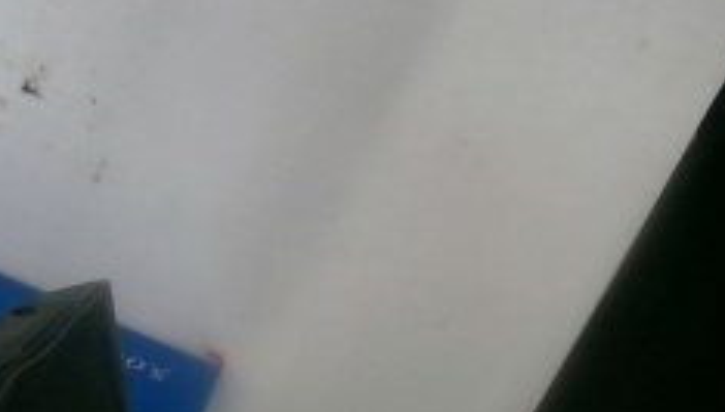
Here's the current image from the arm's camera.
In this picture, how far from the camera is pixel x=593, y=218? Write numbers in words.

two hundred ninety-three millimetres

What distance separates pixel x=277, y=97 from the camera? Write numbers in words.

two hundred eighty millimetres

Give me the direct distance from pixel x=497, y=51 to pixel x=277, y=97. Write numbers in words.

ninety-two millimetres

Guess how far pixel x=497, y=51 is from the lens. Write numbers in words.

two hundred seventy-nine millimetres

